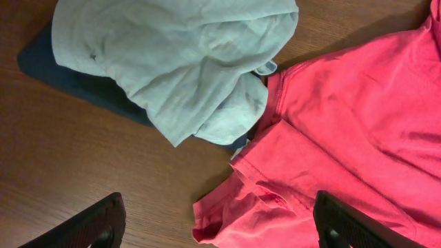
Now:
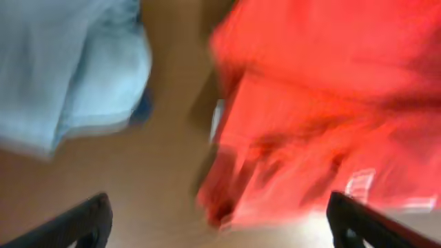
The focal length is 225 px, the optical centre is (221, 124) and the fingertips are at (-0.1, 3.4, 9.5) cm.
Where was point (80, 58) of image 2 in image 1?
[231, 92]
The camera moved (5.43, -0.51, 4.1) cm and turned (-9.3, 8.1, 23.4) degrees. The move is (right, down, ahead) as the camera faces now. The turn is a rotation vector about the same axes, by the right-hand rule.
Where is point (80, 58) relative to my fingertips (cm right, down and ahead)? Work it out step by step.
Match in image 1: (231, 92)
Lens distortion: small
Corrected for the turn = (231, 92) rotated by (9.3, -8.1, -23.4) degrees = (178, 59)
Shift in x = 178 - 80 = 98 px
Pixels from centre = 178 - 221 = -43 px
Depth = (focal length * move right - pixels from centre * move ahead) / shift = (225 * 5.43 - (-43) * 4.1) / 98 = (1221.75 - (-176.3)) / 98 = 1398.05 / 98 = 14.3 cm
Right of the camera = (x - centre x) * depth / focal length = (80 - 221) * 14.3 / 225 = -9.0 cm
Down from the camera = (y - centre y) * depth / focal length = (58 - 124) * 14.3 / 225 = -4.2 cm
From the fingertips = (right, down, depth) - fingertips = (-9.0, -4.2, 14.3) - (-0.1, 3.4, 9.5) = (-8.9, -7.6, 4.8) cm
If I closed now, would that point be between the fingertips? no
